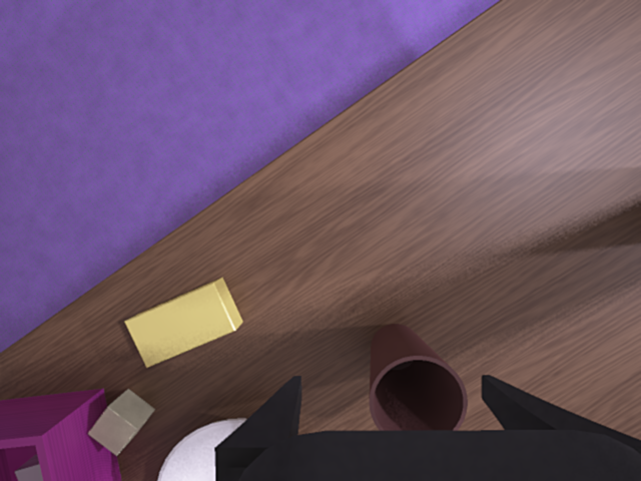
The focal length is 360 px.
distance from the cup at (x=413, y=384) to the point at (x=183, y=220) is roughly 117.2 centimetres
As the crow flies, the block at (x=184, y=323) to the point at (x=312, y=389) is 14.8 centimetres.
The camera sees the block at (x=184, y=323) at a depth of 35.1 centimetres.
Looking through the camera, the cup at (x=413, y=384) is about 34.1 centimetres away.
Going straight from the point at (x=534, y=12) to the point at (x=237, y=83) covers 111.5 centimetres.
The point at (x=443, y=204) lies at a distance from the point at (x=205, y=416) of about 33.2 centimetres.
The point at (x=237, y=83) sits 128.0 centimetres from the camera.
